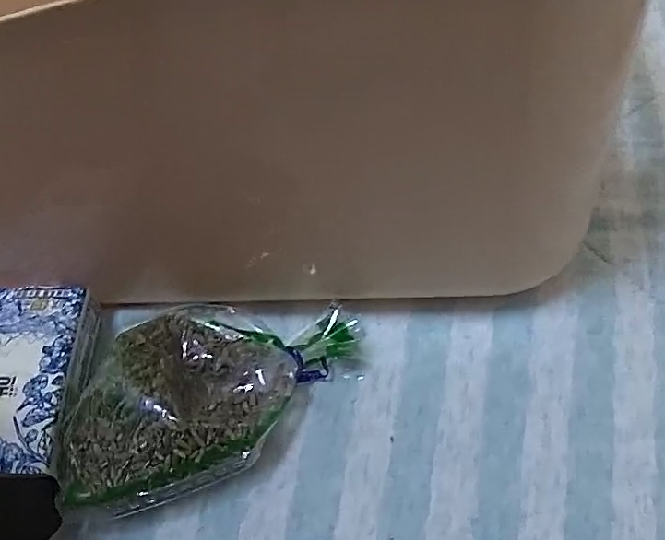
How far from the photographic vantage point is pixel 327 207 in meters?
0.172

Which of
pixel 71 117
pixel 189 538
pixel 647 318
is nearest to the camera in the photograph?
pixel 71 117

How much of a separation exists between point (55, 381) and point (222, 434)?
0.055m

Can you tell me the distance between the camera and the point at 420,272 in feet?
0.627

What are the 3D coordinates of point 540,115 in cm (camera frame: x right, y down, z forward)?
(4.4, -3.5, 14.3)

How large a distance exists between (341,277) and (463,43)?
0.283ft

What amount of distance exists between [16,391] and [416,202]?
124mm

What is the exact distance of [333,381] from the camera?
198 mm

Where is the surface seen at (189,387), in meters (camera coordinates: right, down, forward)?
(-0.038, 0.030, 0.178)

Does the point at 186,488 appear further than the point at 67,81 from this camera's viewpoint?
Yes

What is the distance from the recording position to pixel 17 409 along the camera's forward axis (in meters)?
0.180

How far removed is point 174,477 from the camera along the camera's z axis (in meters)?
0.168

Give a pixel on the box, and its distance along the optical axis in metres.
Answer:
(10, 386), 0.185 metres

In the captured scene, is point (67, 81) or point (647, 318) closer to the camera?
point (67, 81)

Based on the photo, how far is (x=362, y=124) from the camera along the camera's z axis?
0.148 metres

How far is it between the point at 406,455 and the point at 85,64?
128 millimetres

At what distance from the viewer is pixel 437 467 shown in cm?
17.7

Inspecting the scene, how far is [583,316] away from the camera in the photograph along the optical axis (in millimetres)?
200

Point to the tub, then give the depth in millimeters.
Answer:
(249, 127), 151 millimeters
